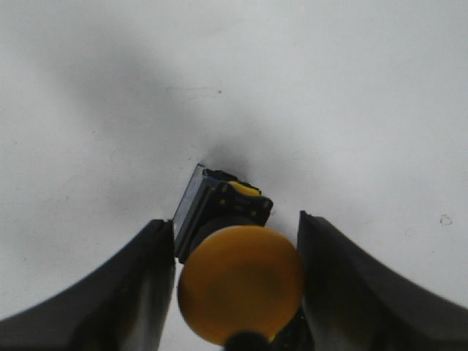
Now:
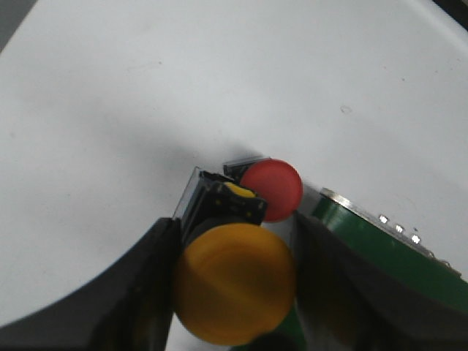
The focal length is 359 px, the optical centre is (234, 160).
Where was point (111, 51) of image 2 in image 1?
[162, 61]
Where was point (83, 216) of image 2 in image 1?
[49, 292]
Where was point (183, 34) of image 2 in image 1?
[279, 65]
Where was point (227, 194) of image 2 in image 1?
moved
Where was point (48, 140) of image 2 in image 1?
[23, 172]
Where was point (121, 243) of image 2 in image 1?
hidden
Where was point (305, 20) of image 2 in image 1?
[452, 93]
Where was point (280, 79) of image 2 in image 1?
[387, 165]
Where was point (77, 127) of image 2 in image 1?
[74, 164]
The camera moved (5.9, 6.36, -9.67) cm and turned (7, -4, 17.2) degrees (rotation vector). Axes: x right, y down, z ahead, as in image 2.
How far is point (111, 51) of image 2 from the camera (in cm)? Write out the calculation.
Match in image 1: (162, 61)
Lens distortion: small
Without the rotation = (162, 61) rotated by (-7, 4, -17.2) degrees = (170, 128)
Parallax in y = 128 - 51 = 77 px
Pixels from centre = 128 - 160 = -32 px
Depth = (focal length * move down - pixels from centre * move ahead) / parallax = (359 * 6.36 - (-32) * (-9.67)) / 77 = (2283.24 - 309.44) / 77 = 1973.8 / 77 = 25.6 cm
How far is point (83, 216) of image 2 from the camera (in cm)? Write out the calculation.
Match in image 1: (49, 292)
Lens distortion: small
Without the rotation = (49, 292) rotated by (-7, 4, -17.2) degrees = (124, 387)
Parallax in y = 387 - 216 = 171 px
Pixels from centre = 387 - 160 = 227 px
Depth = (focal length * move down - pixels from centre * move ahead) / parallax = (359 * 6.36 - 227 * (-9.67)) / 171 = (2283.24 - (-2195.09)) / 171 = 4478.33 / 171 = 26.2 cm
